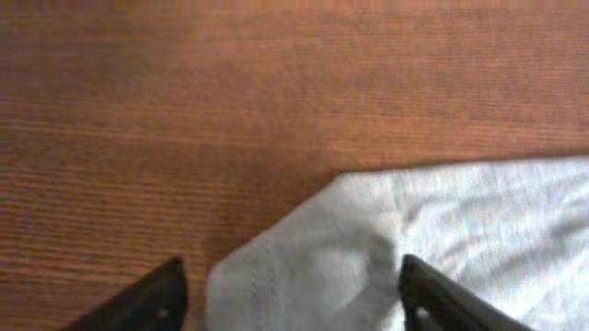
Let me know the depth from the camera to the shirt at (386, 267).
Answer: 4.0 inches
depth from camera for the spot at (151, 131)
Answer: 4.8 inches
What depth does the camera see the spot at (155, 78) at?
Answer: 5.0 inches
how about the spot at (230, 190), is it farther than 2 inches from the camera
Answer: Yes
